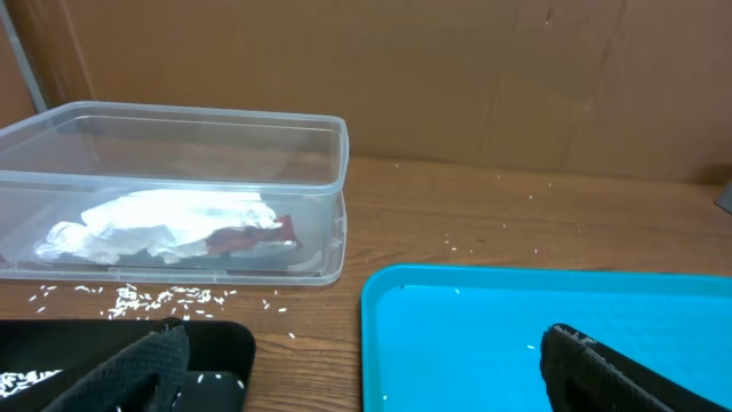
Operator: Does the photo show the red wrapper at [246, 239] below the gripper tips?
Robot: no
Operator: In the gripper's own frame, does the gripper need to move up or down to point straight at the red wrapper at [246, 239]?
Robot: down
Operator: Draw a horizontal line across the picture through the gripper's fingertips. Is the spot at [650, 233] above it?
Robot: yes
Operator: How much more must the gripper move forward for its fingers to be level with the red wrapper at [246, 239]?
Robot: 21.1 centimeters
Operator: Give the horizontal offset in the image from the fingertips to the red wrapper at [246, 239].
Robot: left by 10.6 centimeters
